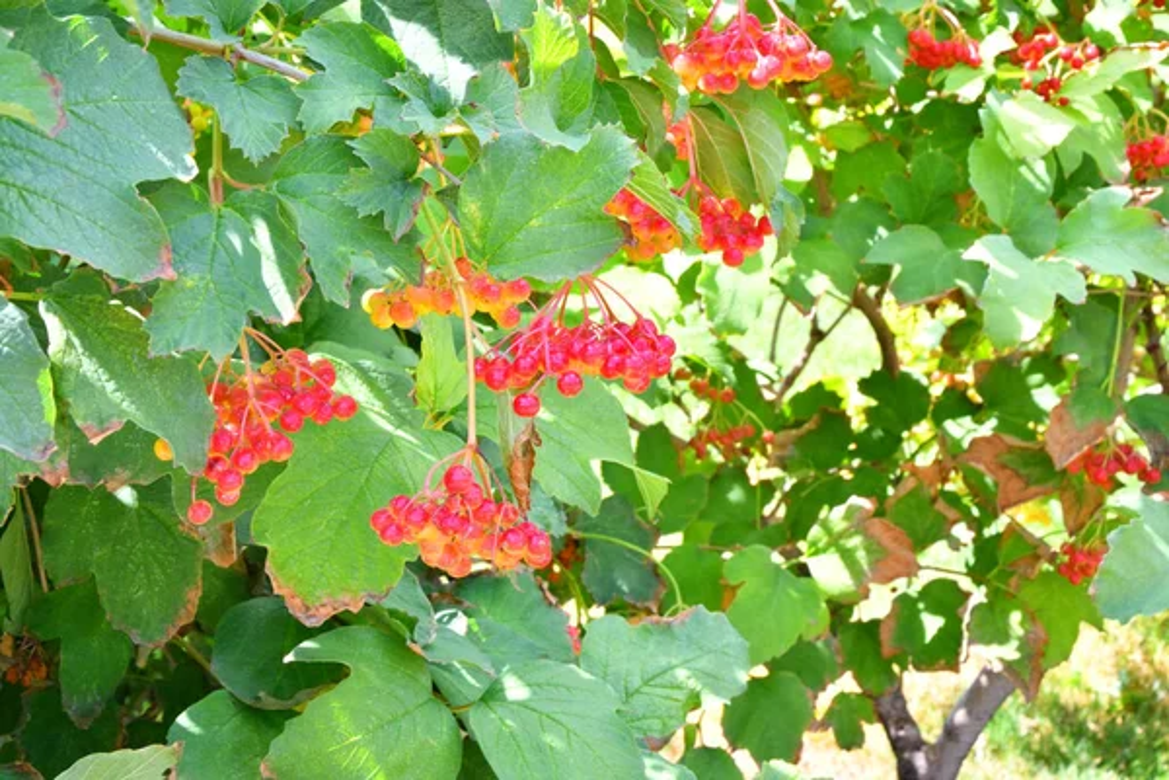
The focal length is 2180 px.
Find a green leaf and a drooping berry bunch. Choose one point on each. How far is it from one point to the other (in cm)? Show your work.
Green leaf: pixel (345, 498), depth ≈ 75.1 cm
Drooping berry bunch: pixel (575, 350), depth ≈ 69.6 cm
Gap across the image ≈ 9.4 cm
Depth gap = 75.1 - 69.6 = 5.5 cm
Straight-line distance = sqrt(gap across the image^2 + depth gap^2) = sqrt(9.4^2 + 5.5^2) = 10.9 cm
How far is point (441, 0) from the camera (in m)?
0.687
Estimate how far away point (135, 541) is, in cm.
84.0
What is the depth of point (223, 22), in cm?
67.9
